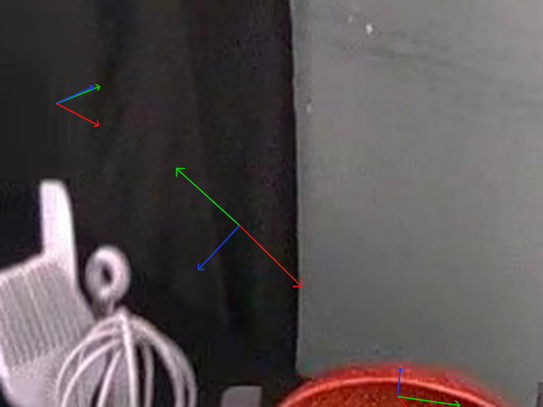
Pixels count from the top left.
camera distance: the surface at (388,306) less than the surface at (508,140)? no
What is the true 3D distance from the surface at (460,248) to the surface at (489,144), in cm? Straight line: 12.9 cm.
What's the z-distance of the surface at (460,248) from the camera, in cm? It's roughly 86.5 cm from the lens.
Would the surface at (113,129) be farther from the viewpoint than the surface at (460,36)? yes
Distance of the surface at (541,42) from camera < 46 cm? no
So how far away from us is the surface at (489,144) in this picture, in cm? I'd say 79.2 cm.
